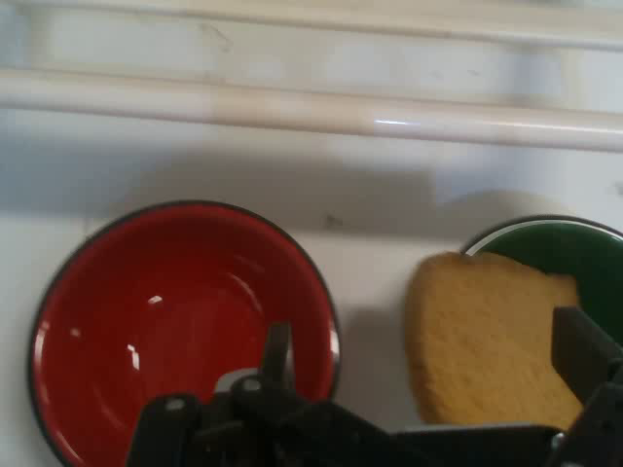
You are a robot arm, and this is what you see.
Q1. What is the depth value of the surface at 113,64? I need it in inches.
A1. 16 inches

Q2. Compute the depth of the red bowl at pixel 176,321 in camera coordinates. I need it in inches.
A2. 14 inches

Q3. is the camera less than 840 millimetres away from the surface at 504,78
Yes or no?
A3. Yes

